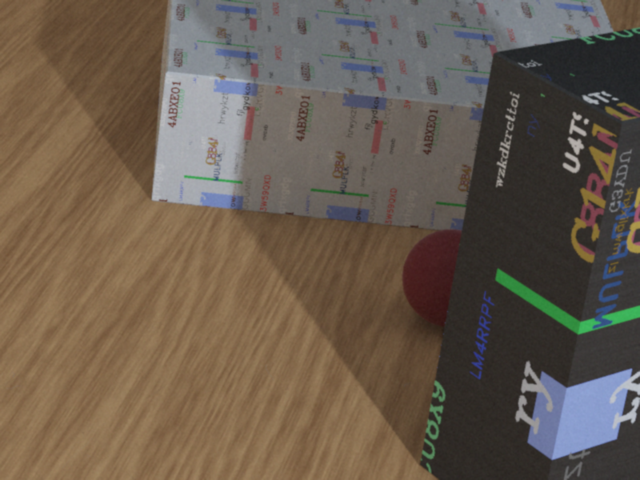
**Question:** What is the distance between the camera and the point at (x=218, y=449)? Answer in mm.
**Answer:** About 806 mm.

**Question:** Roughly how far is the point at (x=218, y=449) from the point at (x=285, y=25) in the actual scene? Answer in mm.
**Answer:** They're about 281 mm apart.

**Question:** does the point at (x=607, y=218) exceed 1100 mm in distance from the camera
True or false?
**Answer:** false

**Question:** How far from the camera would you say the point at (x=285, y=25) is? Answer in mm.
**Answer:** Maybe 1026 mm.

